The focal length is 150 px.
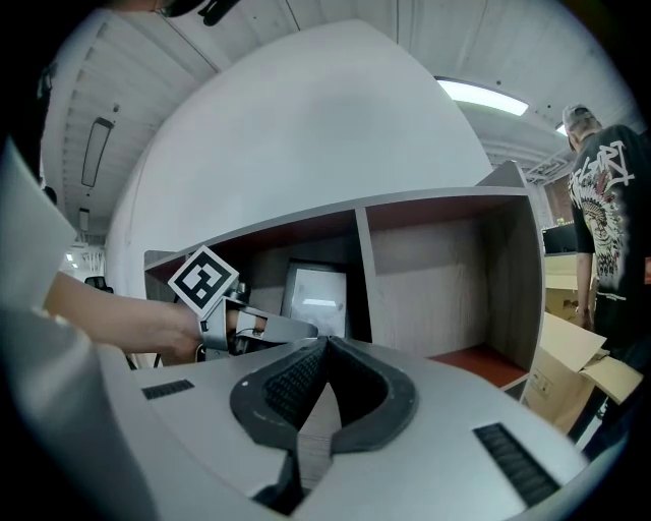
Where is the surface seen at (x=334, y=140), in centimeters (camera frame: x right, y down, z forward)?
(1.7, -28.6, 31.3)

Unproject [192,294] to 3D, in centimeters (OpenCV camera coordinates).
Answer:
(-14.1, 3.6, 12.9)

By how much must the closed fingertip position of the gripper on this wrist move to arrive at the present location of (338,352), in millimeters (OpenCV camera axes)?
(14, 8, -13)

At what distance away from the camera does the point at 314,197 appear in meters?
0.315

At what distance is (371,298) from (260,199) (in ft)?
1.123

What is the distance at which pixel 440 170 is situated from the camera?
256mm

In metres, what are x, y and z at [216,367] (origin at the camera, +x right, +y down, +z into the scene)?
(-0.048, 0.046, 0.049)

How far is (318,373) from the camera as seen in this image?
3.43 inches

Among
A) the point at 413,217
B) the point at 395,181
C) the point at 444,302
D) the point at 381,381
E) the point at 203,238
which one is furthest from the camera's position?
the point at 203,238

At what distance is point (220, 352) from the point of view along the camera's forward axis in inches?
5.09

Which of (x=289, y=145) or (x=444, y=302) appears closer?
(x=444, y=302)

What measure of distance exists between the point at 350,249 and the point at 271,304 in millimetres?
217

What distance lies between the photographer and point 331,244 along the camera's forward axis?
306 millimetres

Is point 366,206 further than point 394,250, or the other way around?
point 394,250

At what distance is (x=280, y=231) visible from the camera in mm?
214

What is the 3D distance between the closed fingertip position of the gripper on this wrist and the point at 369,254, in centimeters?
9.4

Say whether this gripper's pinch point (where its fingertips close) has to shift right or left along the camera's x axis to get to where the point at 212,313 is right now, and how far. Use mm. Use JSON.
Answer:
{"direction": "left", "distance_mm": 109}

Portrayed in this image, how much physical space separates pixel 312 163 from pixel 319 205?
11.1cm

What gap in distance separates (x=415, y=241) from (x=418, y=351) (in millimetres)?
219

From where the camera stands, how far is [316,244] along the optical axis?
12.33 inches

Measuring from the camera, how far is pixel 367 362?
6.7 cm

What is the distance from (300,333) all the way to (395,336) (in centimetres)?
19.9

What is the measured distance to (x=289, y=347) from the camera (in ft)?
0.285

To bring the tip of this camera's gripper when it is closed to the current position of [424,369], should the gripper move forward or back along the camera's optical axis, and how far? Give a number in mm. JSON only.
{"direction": "back", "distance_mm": 53}

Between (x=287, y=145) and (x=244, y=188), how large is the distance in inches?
6.40

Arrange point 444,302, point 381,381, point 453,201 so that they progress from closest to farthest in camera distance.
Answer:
point 381,381 → point 453,201 → point 444,302
